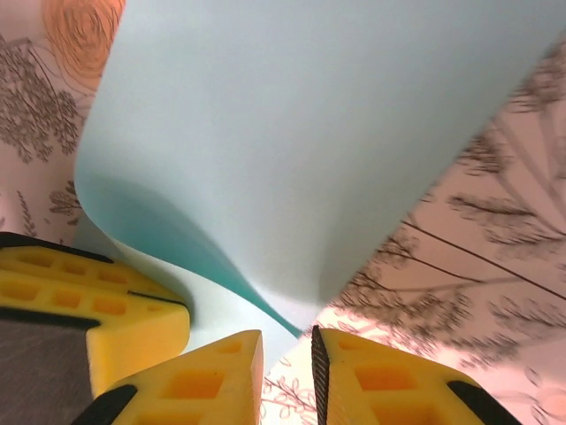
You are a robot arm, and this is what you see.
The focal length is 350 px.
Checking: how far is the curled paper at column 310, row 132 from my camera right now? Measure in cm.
9.2 cm
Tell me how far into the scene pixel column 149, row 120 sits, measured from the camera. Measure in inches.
4.3 in
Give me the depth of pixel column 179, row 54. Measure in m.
0.099 m
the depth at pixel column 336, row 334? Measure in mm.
84 mm
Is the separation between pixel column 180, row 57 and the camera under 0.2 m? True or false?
true
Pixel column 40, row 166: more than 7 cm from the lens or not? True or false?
true
